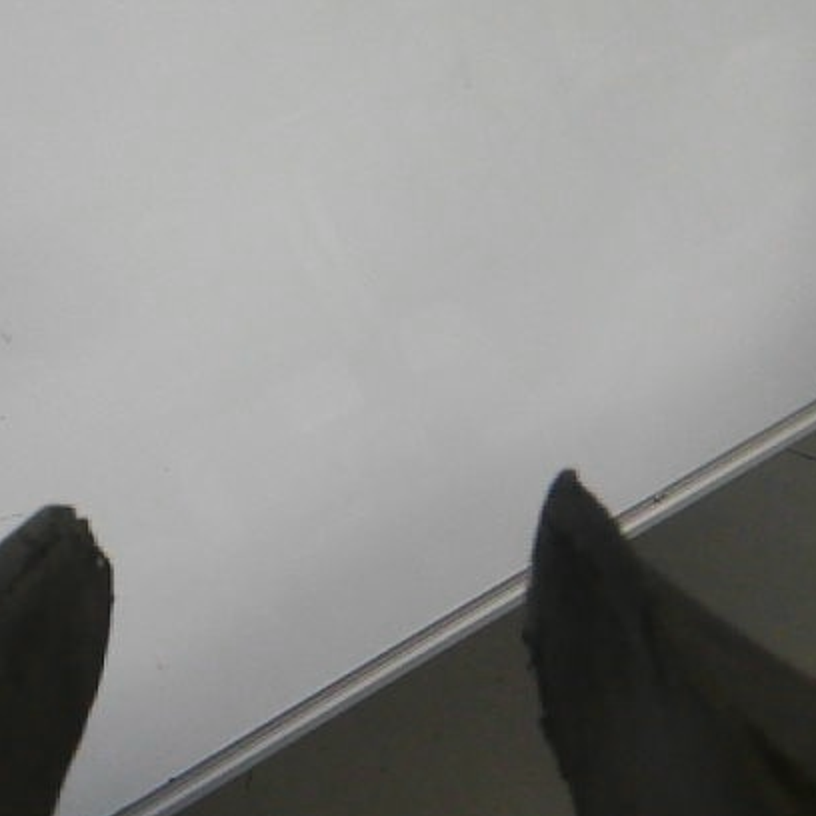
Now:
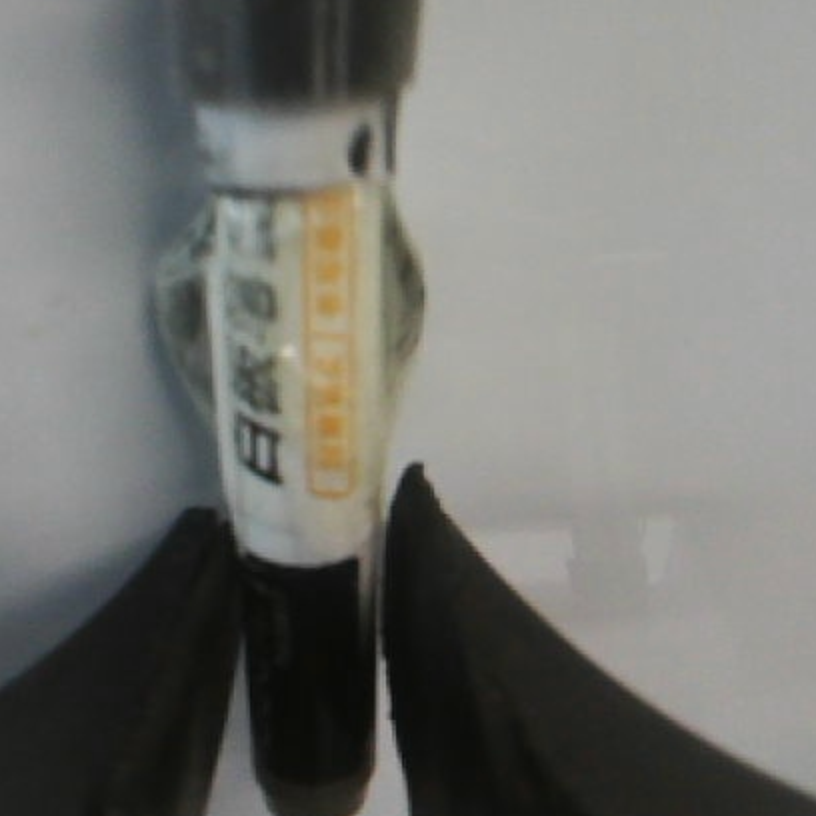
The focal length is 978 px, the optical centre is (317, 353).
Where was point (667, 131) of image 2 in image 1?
[9, 84]
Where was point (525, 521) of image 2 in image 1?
[49, 254]
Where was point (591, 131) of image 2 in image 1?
out of view
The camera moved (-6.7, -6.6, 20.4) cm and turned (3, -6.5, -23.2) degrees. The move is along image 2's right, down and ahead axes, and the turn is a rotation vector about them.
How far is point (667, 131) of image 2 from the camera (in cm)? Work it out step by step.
Same point in image 1: (9, 84)
Lens distortion: small
With the camera's turn undone = (9, 84) rotated by (-3, 6.5, 23.2) degrees = (243, 69)
Disparity in x = 243 - 667 = -424 px
Pixels from centre = 243 - 317 = -74 px
Depth = (focal length · move right - pixels from centre · move ahead) / disparity = (978 · (-6.7) - (-74) · 20.4) / (-424) = (-6552.6 - (-1509.6)) / (-424) = -5043 / (-424) = 11.9 cm
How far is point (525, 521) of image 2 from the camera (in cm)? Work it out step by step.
Same point in image 1: (49, 254)
Lens distortion: small
With the camera's turn undone = (49, 254) rotated by (-3, 6.5, 23.2) degrees = (212, 233)
Disparity in x = 212 - 525 = -313 px
Pixels from centre = 212 - 317 = -105 px
Depth = (focal length · move right - pixels from centre · move ahead) / disparity = (978 · (-6.7) - (-105) · 20.4) / (-313) = (-6552.6 - (-2142)) / (-313) = -4410.6 / (-313) = 14.1 cm
